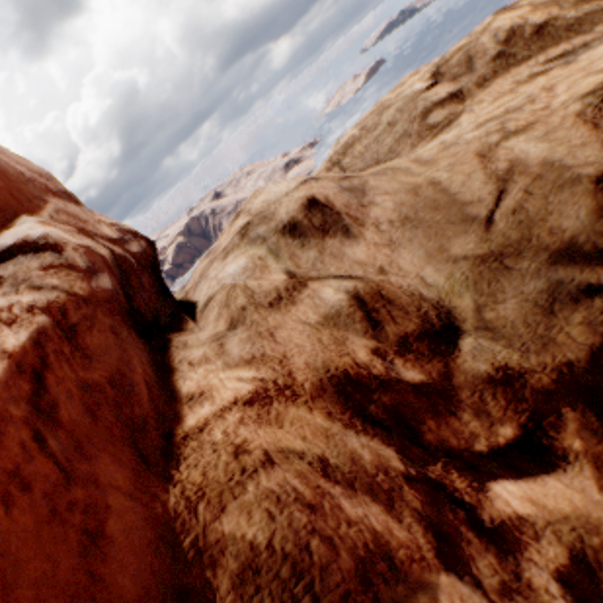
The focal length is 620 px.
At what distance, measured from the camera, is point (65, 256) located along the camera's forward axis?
18.3 ft

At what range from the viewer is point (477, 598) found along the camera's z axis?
3.79m

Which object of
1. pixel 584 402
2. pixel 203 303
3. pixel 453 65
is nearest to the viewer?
pixel 584 402

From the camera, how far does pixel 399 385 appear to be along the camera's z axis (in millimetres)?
5503

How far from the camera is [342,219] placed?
312 inches

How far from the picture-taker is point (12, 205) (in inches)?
259

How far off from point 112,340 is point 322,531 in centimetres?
237

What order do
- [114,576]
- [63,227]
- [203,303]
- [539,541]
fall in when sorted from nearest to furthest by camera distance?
[114,576], [539,541], [63,227], [203,303]

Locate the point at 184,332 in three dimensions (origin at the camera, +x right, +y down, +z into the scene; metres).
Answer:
(-1.26, 0.34, 6.48)

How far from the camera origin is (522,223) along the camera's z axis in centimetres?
648

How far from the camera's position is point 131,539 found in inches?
142

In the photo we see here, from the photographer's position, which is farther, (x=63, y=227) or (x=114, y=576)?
(x=63, y=227)

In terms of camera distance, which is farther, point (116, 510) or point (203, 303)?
point (203, 303)

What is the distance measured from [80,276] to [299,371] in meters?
2.12

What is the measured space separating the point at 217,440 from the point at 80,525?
1.25 metres

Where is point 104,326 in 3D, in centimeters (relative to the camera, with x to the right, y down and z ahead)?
(-165, 22, 501)

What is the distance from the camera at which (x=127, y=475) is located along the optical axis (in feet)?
12.9

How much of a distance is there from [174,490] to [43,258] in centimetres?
257

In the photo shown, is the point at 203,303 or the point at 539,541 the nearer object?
the point at 539,541

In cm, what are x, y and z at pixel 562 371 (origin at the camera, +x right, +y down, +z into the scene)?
(205, 61, 540)

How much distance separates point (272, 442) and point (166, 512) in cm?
94

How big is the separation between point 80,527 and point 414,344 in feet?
11.7

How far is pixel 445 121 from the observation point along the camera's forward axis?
10164 millimetres
